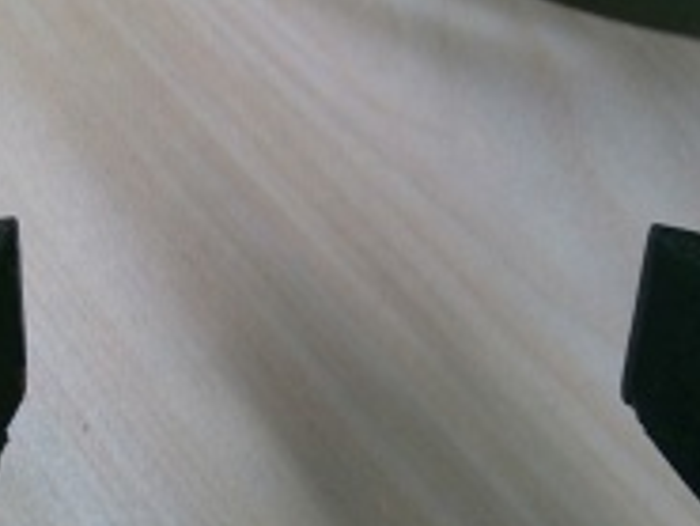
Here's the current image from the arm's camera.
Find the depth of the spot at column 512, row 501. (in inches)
5.8
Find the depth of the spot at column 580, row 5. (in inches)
6.1
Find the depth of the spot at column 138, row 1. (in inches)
6.0
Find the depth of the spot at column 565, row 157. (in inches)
6.0
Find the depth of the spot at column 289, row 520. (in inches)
5.8
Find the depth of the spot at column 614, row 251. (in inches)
6.0
